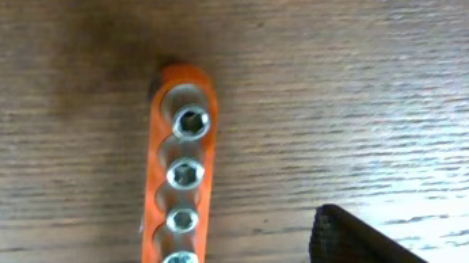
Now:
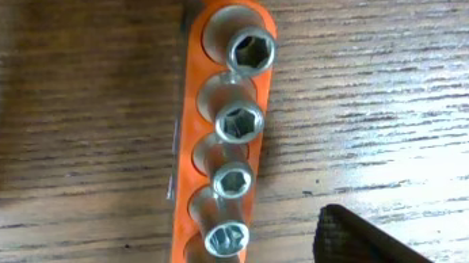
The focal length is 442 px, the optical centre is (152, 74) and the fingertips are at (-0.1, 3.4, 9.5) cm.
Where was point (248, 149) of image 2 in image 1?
[199, 194]
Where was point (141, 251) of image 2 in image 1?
out of view
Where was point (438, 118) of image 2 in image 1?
[363, 172]
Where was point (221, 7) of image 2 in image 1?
[175, 85]
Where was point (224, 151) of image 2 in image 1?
[177, 195]
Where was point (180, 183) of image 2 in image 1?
[146, 219]
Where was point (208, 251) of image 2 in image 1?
out of view
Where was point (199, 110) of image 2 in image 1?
[160, 162]
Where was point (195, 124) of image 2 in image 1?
[157, 172]
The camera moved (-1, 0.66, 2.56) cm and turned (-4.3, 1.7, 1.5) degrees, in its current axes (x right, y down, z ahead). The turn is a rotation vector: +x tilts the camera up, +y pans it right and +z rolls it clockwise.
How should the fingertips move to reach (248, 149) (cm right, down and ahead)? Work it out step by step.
Same point in image 1: (199, 194)
Lens distortion: small
Corrected for the turn = (199, 194) rotated by (4.3, -1.7, -1.5) degrees = (188, 158)
Parallax in x = 188 - 248 = -60 px
Pixels from centre = 188 - 152 = 36 px
Depth = (focal length * move right - pixels from centre * move ahead) / parallax = (442 * (-1) - 36 * 2.56) / (-60) = (-442 - 92.16) / (-60) = -534.16 / (-60) = 8.9 cm
Right of the camera = (x - centre x) * depth / focal length = (248 - 152) * 8.9 / 442 = 1.9 cm
Down from the camera = (y - centre y) * depth / focal length = (149 - 74) * 8.9 / 442 = 1.5 cm
Offset = (right, down, depth) - fingertips = (1.9, 1.5, 8.9) - (-0.1, 3.4, 9.5) = (2.0, -1.9, -0.6) cm
Between the fingers? no
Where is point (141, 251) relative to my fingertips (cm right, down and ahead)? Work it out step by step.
Same point in image 1: out of view, so can't triangulate
Estimated depth: about 11.2 cm
Right of the camera = (x - centre x) * depth / focal length = (141 - 152) * 11.2 / 442 = -0.3 cm
Down from the camera = (y - centre y) * depth / focal length = (251 - 74) * 11.2 / 442 = 4.5 cm
Offset = (right, down, depth) - fingertips = (-0.3, 4.5, 11.2) - (-0.1, 3.4, 9.5) = (-0.2, 1.1, 1.7) cm
Between the fingers? maybe
